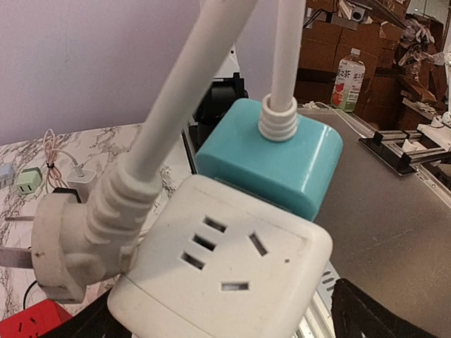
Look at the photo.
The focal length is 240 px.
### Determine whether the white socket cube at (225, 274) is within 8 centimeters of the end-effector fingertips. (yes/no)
yes

